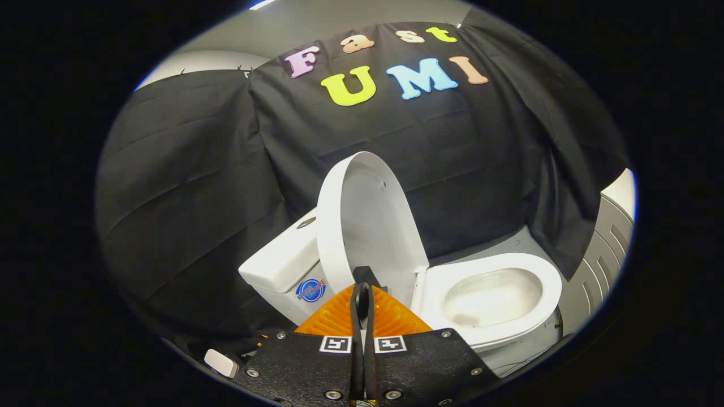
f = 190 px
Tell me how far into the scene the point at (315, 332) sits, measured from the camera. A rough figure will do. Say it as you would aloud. seven centimetres
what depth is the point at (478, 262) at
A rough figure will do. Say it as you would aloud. forty-three centimetres
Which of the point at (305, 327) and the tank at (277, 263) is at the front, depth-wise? the point at (305, 327)
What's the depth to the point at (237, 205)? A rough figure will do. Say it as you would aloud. seventy-seven centimetres
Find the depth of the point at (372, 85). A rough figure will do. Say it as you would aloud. eighty-three centimetres
